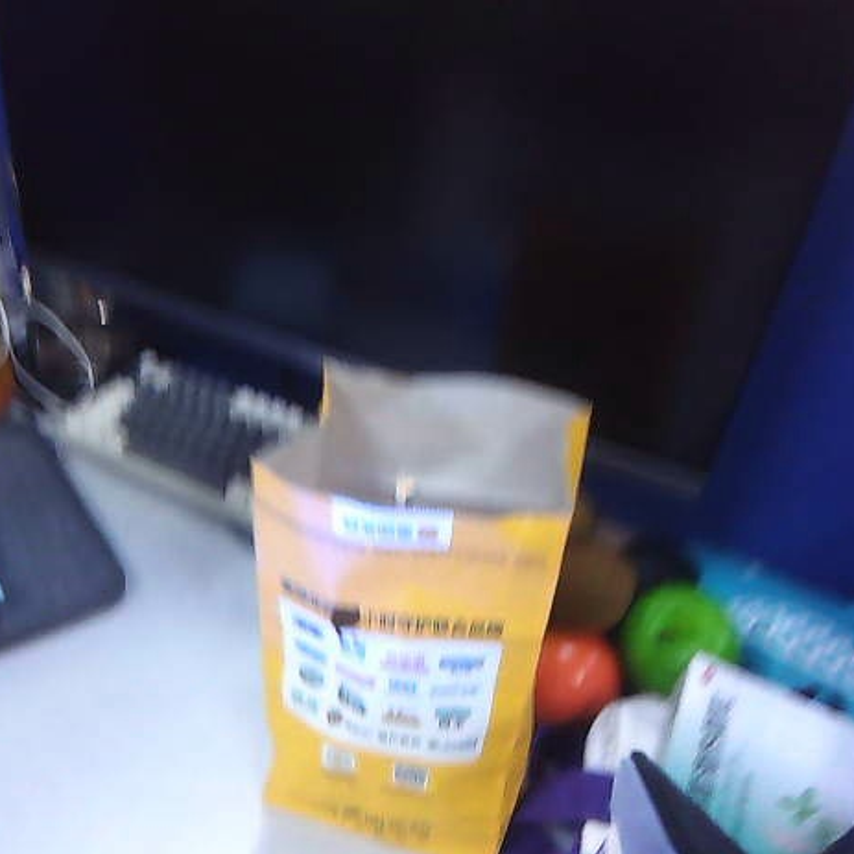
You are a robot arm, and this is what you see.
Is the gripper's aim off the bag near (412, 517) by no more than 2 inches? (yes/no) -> no
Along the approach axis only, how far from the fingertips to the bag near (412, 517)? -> 9.0 inches
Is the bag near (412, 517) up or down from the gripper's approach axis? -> down
